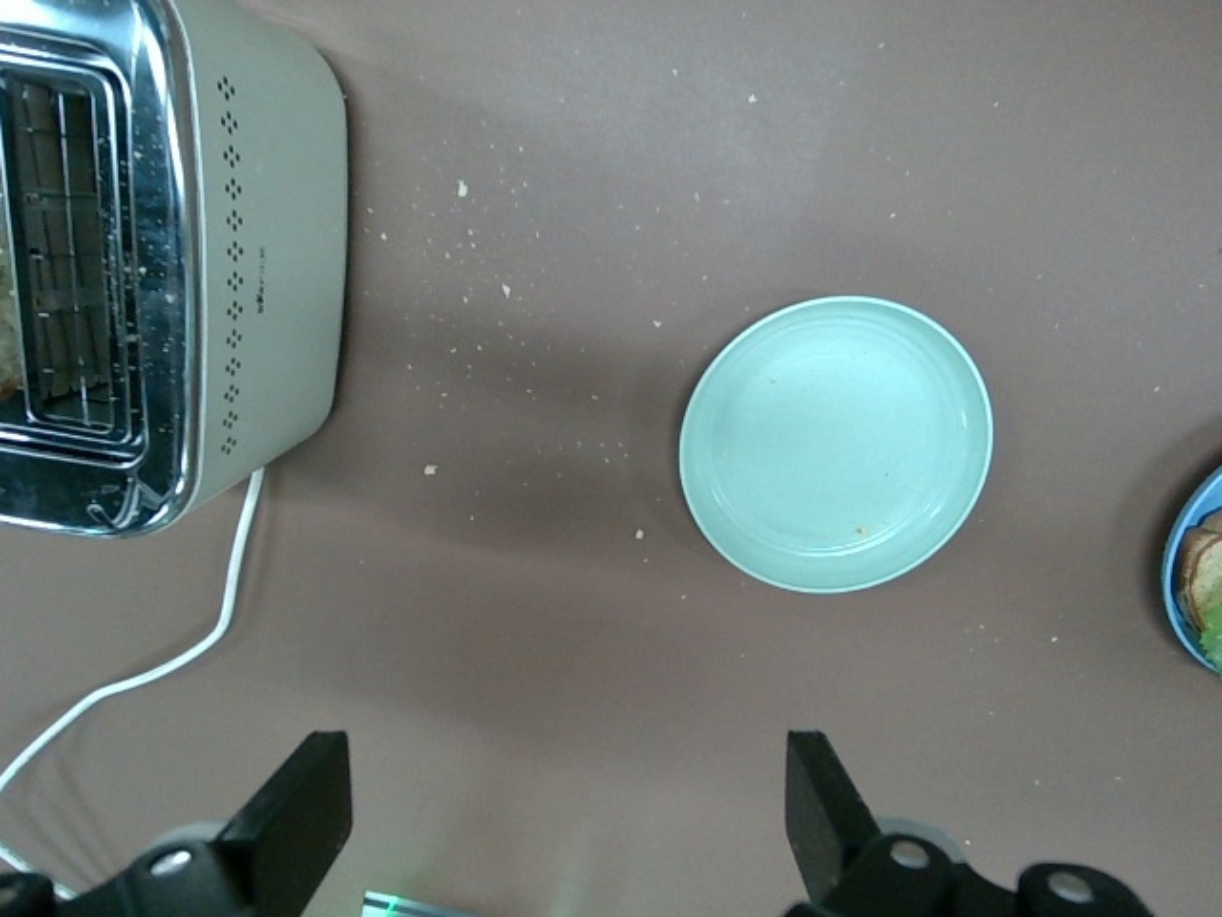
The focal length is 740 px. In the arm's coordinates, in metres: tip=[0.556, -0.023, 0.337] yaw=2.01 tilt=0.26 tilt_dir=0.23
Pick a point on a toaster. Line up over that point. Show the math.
Toaster: at (176, 148)
Going straight down, the gripper lands at: (628, 384)
Offset right in the image ≈ -0.165 m
Offset up in the image ≈ 0.137 m
Image right, in the arm's axes = (cos(yaw), sin(yaw)) = (cos(2.01), sin(2.01)) = (-0.425, 0.905)
Image up, in the arm's axes = (-sin(yaw), cos(yaw)) = (-0.905, -0.425)
Move = offset right × image right + offset up × image up = -0.165 × (-0.425, 0.905) + 0.137 × (-0.905, -0.425) = (-0.054, -0.208) m
Goal = tip + move = (0.556, -0.023) + (-0.054, -0.208) = (0.502, -0.231) m
Distance to move = √((-0.054)² + (-0.208)²) = 0.215 m
Lined up to begin with (within 0.02 m)? 0.215 ≥ 0.02, so no
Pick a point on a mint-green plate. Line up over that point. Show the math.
Mint-green plate: at (837, 434)
Going straight down, the gripper lands at: (628, 384)
Offset right in the image ≈ 0.137 m
Offset up in the image ≈ -0.035 m
Image right, in the arm's axes = (cos(yaw), sin(yaw)) = (cos(2.01), sin(2.01)) = (-0.425, 0.905)
Image up, in the arm's axes = (-sin(yaw), cos(yaw)) = (-0.905, -0.425)
Move = offset right × image right + offset up × image up = 0.137 × (-0.425, 0.905) + (-0.035) × (-0.905, -0.425) = (-0.027, 0.139) m
Goal = tip + move = (0.556, -0.023) + (-0.027, 0.139) = (0.529, 0.116) m
Distance to move = √((-0.027)² + 0.139²) = 0.142 m
Lined up to begin with (within 0.02 m)? 0.142 ≥ 0.02, so no
